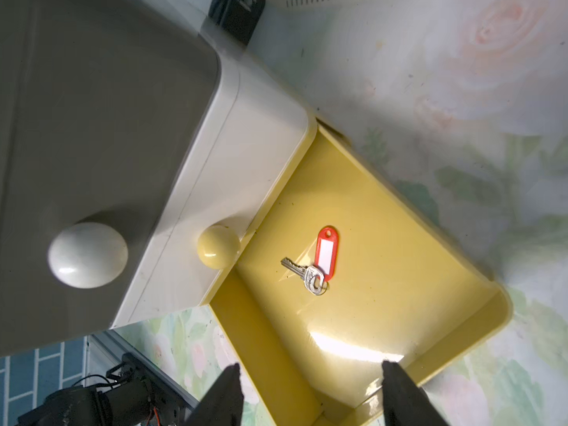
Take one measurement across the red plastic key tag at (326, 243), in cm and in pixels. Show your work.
True size ≈ 4.2 cm
Edges: (323, 272), (329, 226)
Size in pixels = √((329 - 323)² + (272 - 226)²) = 46 px
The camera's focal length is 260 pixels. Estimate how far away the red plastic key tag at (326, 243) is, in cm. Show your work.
Distance from the camera = focal length · true size / size in pixels = 260 · 4.2 / 46 = 23.7 cm
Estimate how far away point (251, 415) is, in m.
0.31
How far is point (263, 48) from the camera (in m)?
0.30
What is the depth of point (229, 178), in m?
0.16
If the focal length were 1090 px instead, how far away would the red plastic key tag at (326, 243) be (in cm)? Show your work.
Distance from the camera = focal length · true size / size in pixels = 1090 · 4.2 / 46 = 99.5 cm
